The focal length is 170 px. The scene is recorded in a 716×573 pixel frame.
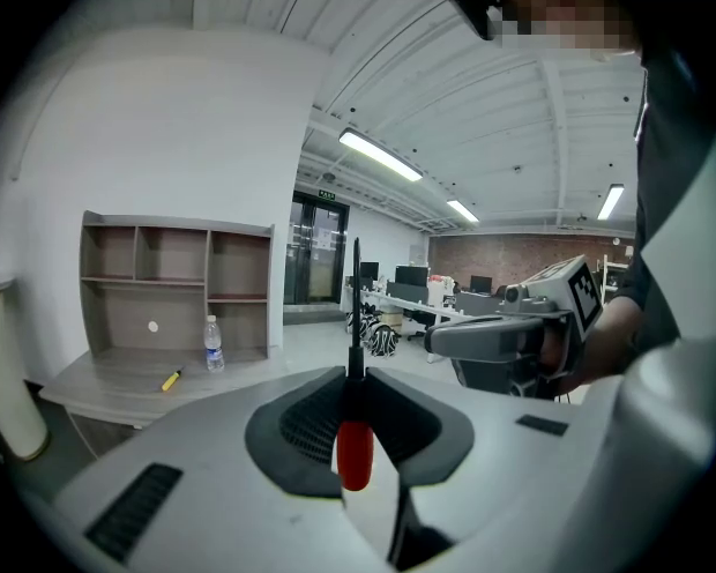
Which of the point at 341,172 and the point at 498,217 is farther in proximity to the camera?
the point at 498,217

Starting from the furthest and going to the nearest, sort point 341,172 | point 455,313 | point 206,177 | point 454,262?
point 454,262, point 341,172, point 455,313, point 206,177

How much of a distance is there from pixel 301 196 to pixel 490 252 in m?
4.755

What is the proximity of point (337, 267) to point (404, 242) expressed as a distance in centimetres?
218.4

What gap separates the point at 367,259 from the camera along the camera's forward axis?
166.73 inches

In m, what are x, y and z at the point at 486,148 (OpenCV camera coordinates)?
(1.621, -1.722, 1.539)

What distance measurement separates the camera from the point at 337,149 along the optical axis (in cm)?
208.7

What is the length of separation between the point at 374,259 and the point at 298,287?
78.39 inches

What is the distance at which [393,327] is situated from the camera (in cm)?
303.1

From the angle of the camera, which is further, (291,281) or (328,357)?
(291,281)

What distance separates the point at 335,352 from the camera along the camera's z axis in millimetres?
2321

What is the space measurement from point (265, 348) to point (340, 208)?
12.129 ft

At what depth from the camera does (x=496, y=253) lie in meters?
3.783

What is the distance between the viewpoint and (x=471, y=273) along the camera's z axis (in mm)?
4276

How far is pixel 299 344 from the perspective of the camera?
2.444 m

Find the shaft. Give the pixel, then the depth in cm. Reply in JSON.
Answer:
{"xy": [357, 305], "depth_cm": 11.1}

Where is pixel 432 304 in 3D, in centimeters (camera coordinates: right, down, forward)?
(101.1, 24.3, 225.3)

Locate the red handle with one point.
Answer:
[355,452]

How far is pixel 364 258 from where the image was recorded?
4188mm
